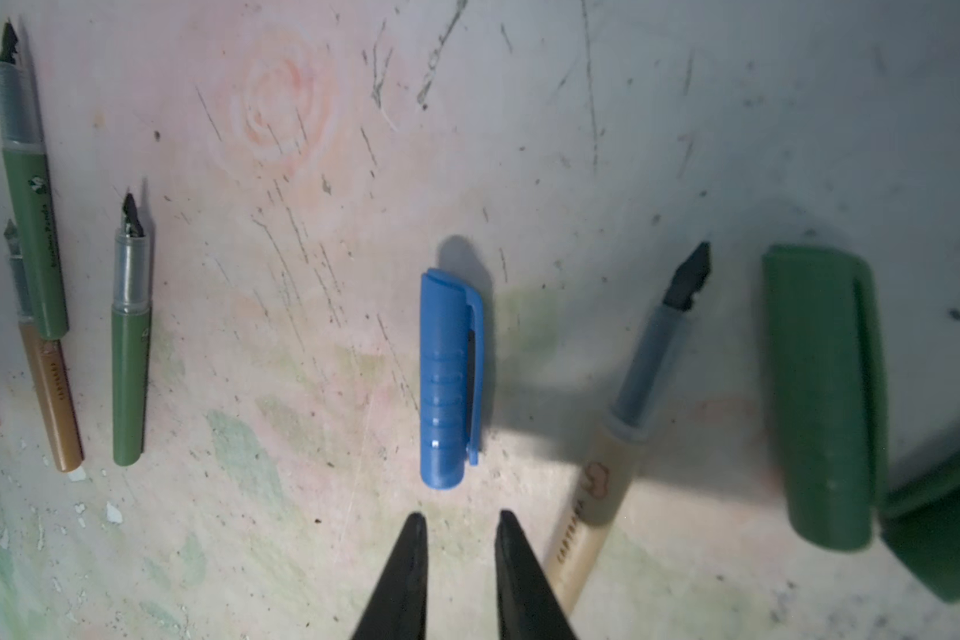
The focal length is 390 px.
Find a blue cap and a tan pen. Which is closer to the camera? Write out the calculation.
Blue cap: pixel (452, 309), depth ≈ 10.3 cm
Tan pen: pixel (44, 350), depth ≈ 19.0 cm
Comparison: 10.3 < 19.0
Closer: blue cap
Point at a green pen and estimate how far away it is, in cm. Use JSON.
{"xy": [21, 134], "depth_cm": 15.9}
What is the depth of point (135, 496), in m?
0.202
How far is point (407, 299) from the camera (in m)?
0.116
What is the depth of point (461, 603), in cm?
13.3
